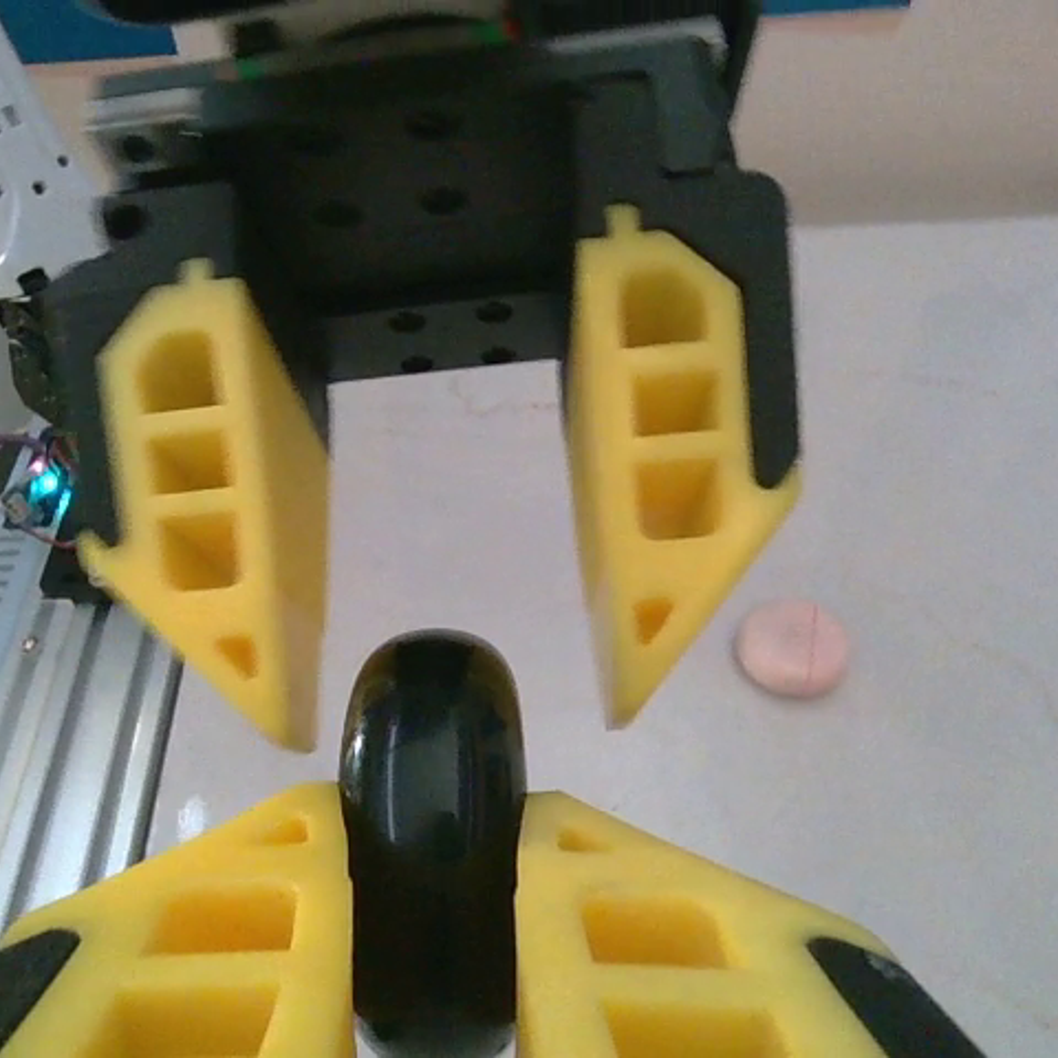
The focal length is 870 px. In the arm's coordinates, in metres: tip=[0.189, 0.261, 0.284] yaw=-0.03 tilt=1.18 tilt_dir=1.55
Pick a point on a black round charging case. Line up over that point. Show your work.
Black round charging case: at (433, 752)
Where the gripper would land: (439, 839)
Gap right in the image ≈ 0.000 m
Gap up in the image ≈ 0.003 m
Image right, in the arm's axes = (cos(yaw), sin(yaw)) = (cos(-0.03), sin(-0.03)) = (1.000, -0.030)
Image up, in the arm's axes = (-sin(yaw), cos(yaw)) = (0.030, 1.000)
Move = gap right × image right + gap up × image up = 0.000 × (1.000, -0.030) + 0.003 × (0.030, 1.000) = (0.000, 0.003) m
New position = tip + move = (0.189, 0.261) + (0.000, 0.003) = (0.189, 0.264) m
Length of the move = √(0.000² + 0.003²) = 0.003 m
Lined up to begin with (within 0.02 m)? 0.003 < 0.02, so yes
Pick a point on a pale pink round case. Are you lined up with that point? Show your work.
Pale pink round case: at (790, 649)
Where the gripper would land: (439, 839)
Gap right in the image ≈ 0.156 m
Gap up in the image ≈ 0.187 m
Image right, in the arm's axes = (cos(yaw), sin(yaw)) = (cos(-0.03), sin(-0.03)) = (1.000, -0.030)
Image up, in the arm's axes = (-sin(yaw), cos(yaw)) = (0.030, 1.000)
Move = gap right × image right + gap up × image up = 0.156 × (1.000, -0.030) + 0.187 × (0.030, 1.000) = (0.162, 0.182) m
New position = tip + move = (0.189, 0.261) + (0.162, 0.182) = (0.351, 0.443) m
Length of the move = √(0.162² + 0.182²) = 0.244 m
Lined up (within 0.02 m)? 0.244 ≥ 0.02, so no
